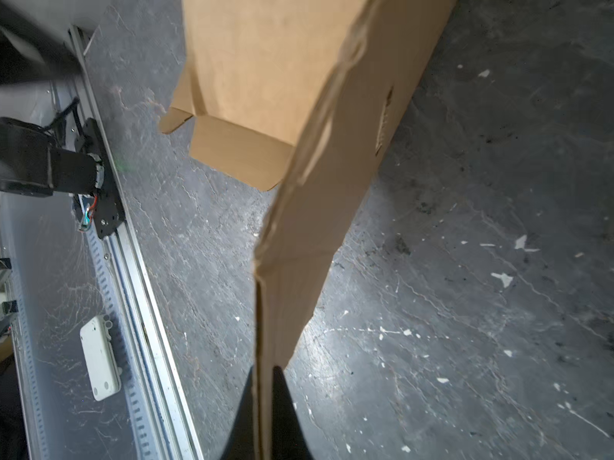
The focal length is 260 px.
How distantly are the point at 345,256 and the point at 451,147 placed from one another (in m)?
0.111

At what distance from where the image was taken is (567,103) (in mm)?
187

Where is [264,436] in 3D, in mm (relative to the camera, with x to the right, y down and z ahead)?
(-11, 47, 61)

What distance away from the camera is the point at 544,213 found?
190 mm

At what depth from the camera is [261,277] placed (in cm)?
7.1

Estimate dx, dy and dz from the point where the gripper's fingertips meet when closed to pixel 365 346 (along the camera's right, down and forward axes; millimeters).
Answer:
(63, 42, 137)

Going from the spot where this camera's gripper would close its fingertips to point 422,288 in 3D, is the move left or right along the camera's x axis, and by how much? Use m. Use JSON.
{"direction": "right", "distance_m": 0.102}

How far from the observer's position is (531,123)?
0.193 metres

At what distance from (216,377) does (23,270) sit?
62.2 cm

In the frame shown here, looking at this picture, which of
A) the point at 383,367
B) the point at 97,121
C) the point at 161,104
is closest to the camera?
the point at 383,367

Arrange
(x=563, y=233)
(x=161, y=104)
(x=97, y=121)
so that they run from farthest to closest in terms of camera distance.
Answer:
(x=97, y=121) > (x=161, y=104) > (x=563, y=233)

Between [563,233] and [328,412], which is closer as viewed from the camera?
[563,233]

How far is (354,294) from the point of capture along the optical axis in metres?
0.234

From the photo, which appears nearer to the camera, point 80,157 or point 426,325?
point 426,325

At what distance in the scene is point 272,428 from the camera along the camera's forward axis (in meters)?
0.063

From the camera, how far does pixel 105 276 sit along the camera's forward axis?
38.3 cm

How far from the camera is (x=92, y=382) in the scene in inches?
13.85

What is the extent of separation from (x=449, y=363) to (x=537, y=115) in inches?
6.61

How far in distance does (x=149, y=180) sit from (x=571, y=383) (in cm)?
44.7

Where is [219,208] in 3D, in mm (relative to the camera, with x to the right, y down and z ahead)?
(-105, -24, 293)

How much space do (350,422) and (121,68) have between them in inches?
21.50

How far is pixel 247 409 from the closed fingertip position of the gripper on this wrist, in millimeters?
25

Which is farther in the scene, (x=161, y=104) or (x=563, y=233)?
(x=161, y=104)

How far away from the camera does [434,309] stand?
21.1cm

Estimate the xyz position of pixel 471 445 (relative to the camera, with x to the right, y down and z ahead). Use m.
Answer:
(0.113, 0.142, 0.202)

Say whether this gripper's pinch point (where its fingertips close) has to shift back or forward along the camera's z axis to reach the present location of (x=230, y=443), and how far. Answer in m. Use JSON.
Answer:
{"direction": "back", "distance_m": 0.035}
